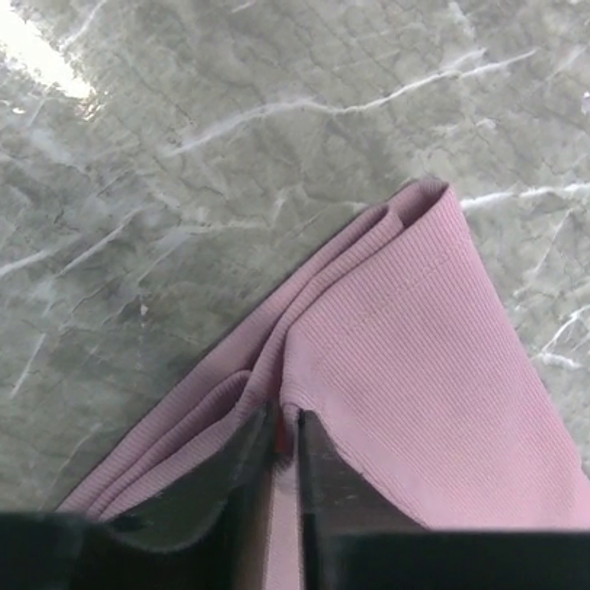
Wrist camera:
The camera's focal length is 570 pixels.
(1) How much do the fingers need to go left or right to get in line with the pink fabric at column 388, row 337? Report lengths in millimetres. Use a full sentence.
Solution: The arm's lateral step to align the jaws with the pink fabric is 34 millimetres to the right.
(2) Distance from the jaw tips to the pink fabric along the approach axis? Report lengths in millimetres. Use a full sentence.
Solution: Along the tool axis, the pink fabric sits beyond the tool tip by 51 millimetres.
